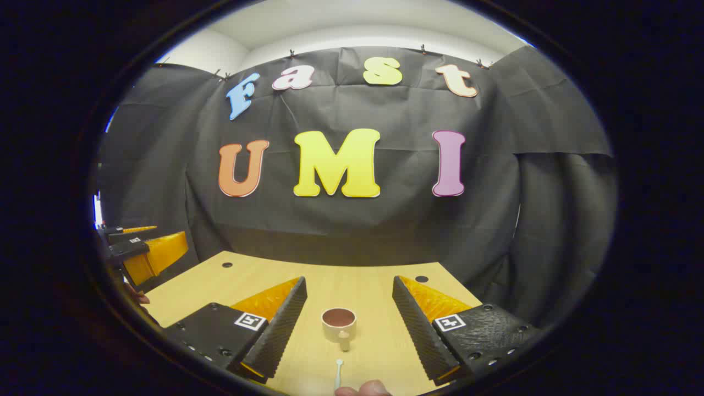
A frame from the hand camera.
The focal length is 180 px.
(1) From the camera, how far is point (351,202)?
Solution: 700 mm
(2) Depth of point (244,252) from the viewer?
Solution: 708 mm
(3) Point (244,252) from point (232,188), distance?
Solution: 351 mm
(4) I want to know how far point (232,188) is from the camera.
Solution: 685 mm
